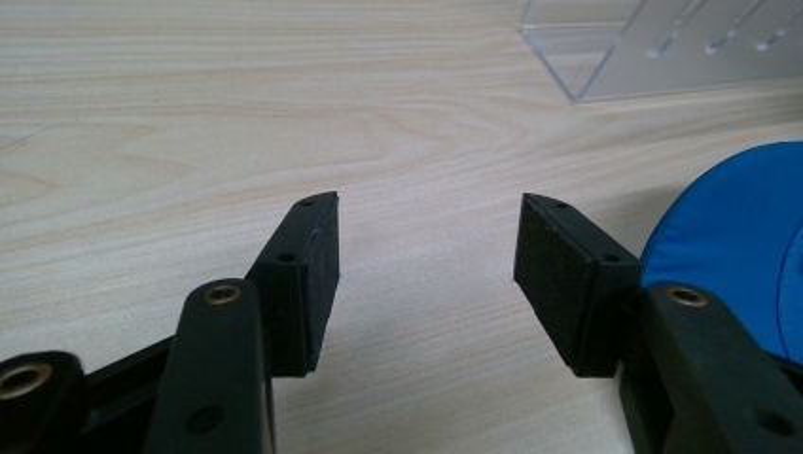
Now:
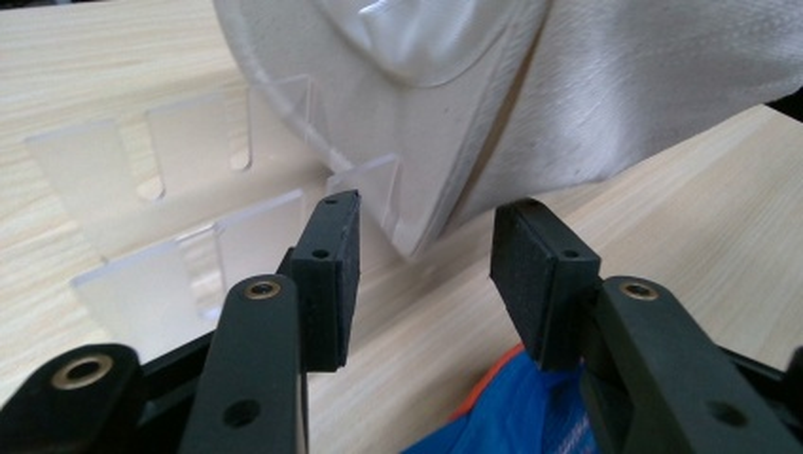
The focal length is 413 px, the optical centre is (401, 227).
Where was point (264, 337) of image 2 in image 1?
on the gripper
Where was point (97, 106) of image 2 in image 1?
out of view
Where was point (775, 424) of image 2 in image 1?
on the gripper
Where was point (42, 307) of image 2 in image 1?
[482, 38]
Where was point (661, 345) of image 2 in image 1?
on the gripper
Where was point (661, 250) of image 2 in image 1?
out of view
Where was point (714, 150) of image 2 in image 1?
out of view
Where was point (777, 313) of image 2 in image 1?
out of view
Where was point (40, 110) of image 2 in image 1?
out of view
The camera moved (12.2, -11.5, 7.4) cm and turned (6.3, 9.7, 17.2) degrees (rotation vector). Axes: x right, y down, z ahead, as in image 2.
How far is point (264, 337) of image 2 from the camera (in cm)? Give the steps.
In image 1: it moves with the camera, so can't triangulate
Depth by eye ~ 6.2 cm
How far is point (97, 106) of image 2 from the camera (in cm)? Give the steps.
In image 1: out of view, so can't triangulate
Depth by eye ~ 25.3 cm
